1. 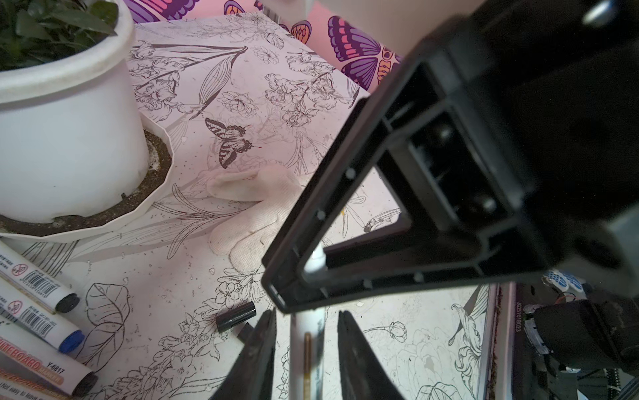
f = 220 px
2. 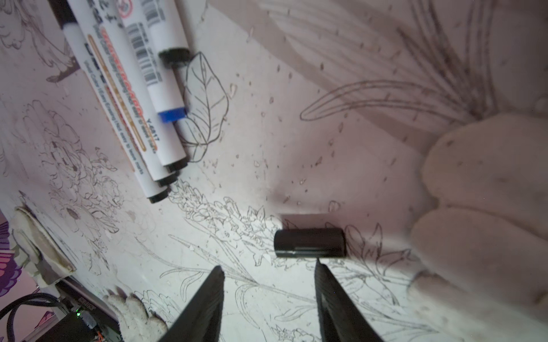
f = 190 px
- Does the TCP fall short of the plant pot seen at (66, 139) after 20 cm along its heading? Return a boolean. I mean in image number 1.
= false
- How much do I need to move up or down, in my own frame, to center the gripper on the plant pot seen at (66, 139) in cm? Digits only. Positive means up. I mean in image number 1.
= 5.2
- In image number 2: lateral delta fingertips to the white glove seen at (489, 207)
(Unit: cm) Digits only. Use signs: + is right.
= 7.6
